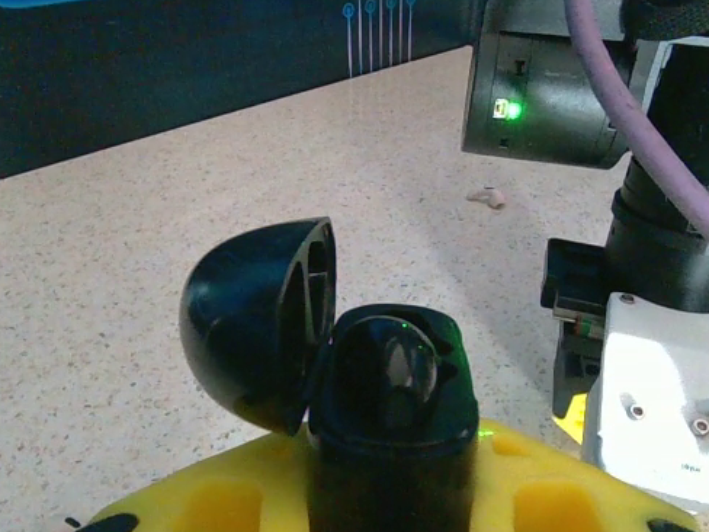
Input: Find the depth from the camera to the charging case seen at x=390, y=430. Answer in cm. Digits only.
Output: 5.9
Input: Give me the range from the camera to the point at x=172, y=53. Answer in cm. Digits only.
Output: 58.9
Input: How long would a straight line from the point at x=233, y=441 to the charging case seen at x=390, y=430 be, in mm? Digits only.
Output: 268
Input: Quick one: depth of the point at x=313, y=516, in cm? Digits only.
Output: 6.4
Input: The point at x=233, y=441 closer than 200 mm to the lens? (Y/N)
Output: N
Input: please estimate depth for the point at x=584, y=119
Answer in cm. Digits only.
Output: 19.1
